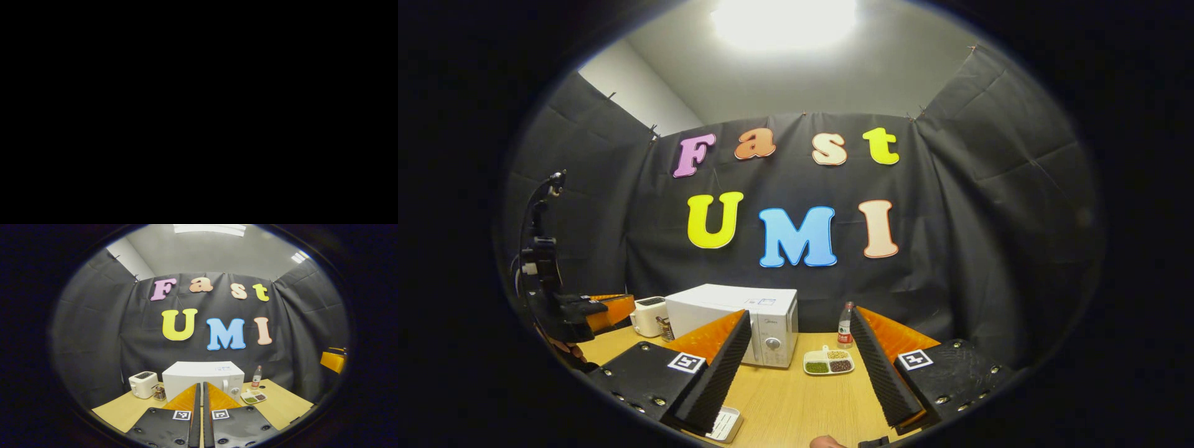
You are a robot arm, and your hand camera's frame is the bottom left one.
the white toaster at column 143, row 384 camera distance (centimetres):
51
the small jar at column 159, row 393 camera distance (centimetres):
52
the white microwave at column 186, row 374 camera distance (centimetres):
46
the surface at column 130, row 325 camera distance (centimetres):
87
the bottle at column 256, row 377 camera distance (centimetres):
61
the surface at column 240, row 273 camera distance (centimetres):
181
